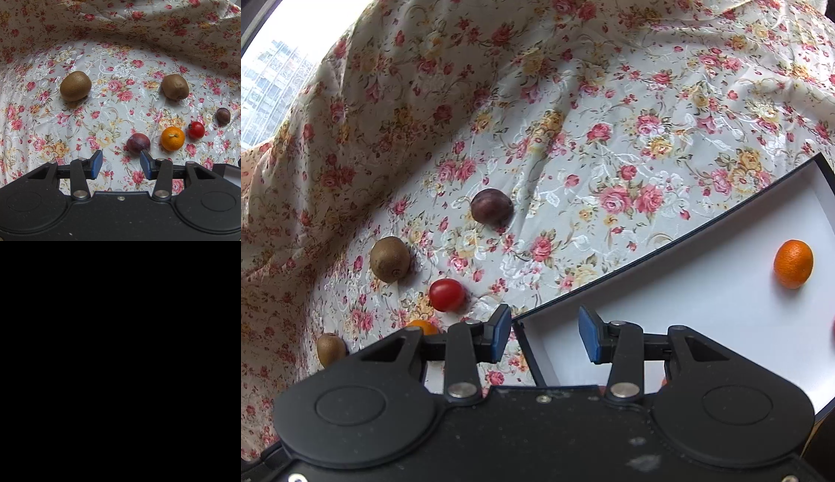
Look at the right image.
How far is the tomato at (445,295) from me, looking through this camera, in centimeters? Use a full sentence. The tomato at (445,295) has a depth from the camera of 25.0 cm.
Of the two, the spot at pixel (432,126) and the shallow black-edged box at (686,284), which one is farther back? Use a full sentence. Given the spot at pixel (432,126) and the shallow black-edged box at (686,284), the farther one from the lens is the spot at pixel (432,126).
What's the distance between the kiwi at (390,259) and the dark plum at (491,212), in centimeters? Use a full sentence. The vector from the kiwi at (390,259) to the dark plum at (491,212) has a length of 12.8 cm.
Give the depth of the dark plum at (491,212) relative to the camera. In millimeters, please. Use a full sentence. In camera coordinates, the dark plum at (491,212) has a depth of 256 mm.
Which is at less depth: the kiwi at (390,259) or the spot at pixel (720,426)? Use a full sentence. Measured from the camera, the closer of the kiwi at (390,259) and the spot at pixel (720,426) is the spot at pixel (720,426).
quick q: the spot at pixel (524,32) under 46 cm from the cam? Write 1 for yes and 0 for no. 1
